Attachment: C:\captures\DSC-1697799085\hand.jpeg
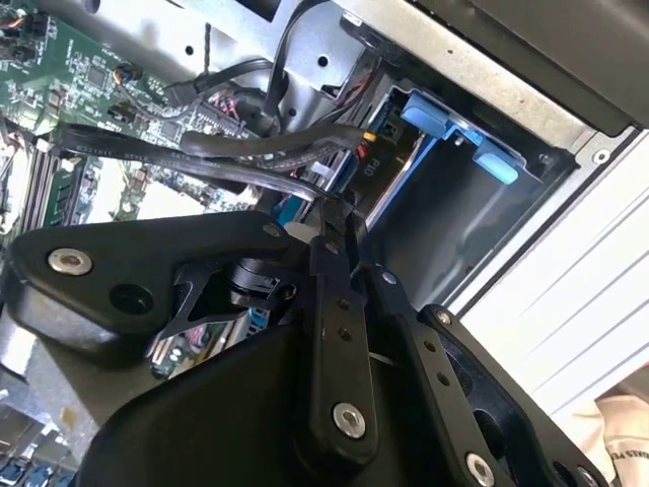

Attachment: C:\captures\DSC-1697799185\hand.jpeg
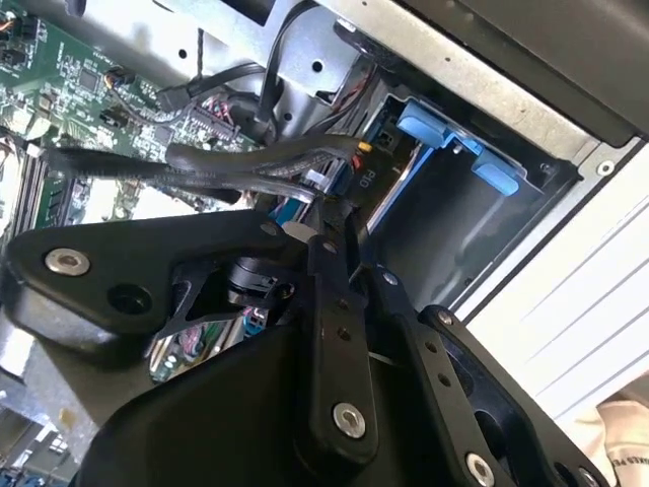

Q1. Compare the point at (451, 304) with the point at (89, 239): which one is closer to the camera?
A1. The point at (89, 239)

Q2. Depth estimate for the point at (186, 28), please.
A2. 10.4 in

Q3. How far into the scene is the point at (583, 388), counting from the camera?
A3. 15.5 in

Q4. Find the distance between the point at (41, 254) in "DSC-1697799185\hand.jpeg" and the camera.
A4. 2.7 in

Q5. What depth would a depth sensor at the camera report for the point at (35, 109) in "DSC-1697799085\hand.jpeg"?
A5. 11.5 in

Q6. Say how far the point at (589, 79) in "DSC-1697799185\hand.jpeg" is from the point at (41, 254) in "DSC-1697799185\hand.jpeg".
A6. 5.5 in

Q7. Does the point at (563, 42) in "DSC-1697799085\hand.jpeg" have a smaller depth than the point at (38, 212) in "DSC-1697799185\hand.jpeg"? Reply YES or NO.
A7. YES

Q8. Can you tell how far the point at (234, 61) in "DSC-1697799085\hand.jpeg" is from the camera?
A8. 10.8 in

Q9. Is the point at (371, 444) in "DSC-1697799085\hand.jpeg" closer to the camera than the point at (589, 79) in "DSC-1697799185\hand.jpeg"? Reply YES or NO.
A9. YES

